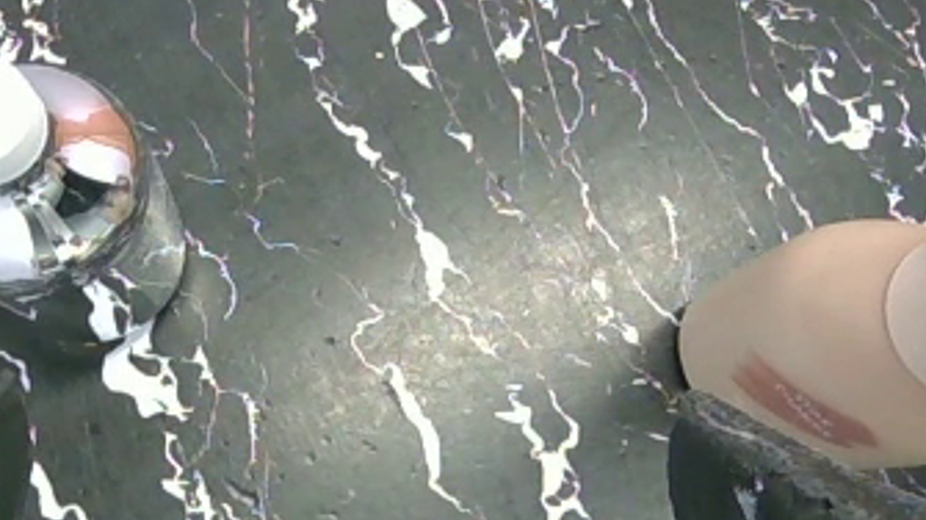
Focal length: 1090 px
Test item: indicate whether the tan bottle at 869,338 is located left or right of the gripper.

Right, as far as I can tell.

Camera distance of the tan bottle at 869,338?

The tan bottle at 869,338 sits about 12.0 in away.

